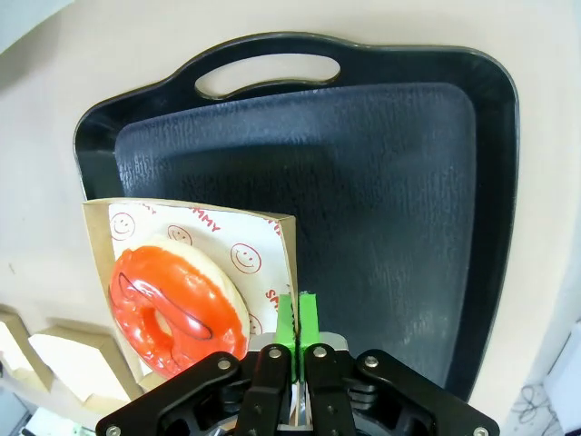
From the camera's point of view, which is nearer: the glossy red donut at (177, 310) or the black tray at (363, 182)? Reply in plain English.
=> Checking the glossy red donut at (177, 310) against the black tray at (363, 182), the one with less depth is the glossy red donut.
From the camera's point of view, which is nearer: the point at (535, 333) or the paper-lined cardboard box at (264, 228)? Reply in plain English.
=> Checking the point at (535, 333) against the paper-lined cardboard box at (264, 228), the one with less depth is the paper-lined cardboard box at (264, 228).
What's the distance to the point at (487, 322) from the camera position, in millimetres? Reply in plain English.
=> From the viewpoint of this photo, the point at (487, 322) is 201 millimetres away.
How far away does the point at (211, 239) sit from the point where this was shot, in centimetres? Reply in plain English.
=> From the viewpoint of this photo, the point at (211, 239) is 15.2 centimetres away.
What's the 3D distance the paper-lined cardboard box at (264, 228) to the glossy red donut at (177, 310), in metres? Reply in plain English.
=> In the real scene, the paper-lined cardboard box at (264, 228) and the glossy red donut at (177, 310) are separated by 0.056 metres, point to point.
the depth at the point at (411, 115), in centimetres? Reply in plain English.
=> Relative to the camera, the point at (411, 115) sits at a depth of 18.0 centimetres.
